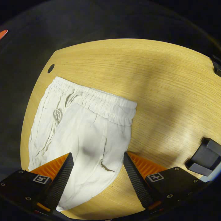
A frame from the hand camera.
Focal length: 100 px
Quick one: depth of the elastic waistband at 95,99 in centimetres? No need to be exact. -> 19 centimeters.
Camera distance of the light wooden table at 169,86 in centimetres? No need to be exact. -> 14 centimeters.
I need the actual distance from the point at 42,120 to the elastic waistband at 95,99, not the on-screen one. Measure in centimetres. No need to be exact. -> 22 centimeters.
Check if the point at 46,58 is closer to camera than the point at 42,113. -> No.
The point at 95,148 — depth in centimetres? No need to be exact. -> 16 centimeters.
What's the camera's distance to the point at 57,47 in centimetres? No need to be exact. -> 40 centimeters.
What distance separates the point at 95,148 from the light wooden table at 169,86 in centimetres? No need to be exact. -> 18 centimeters.
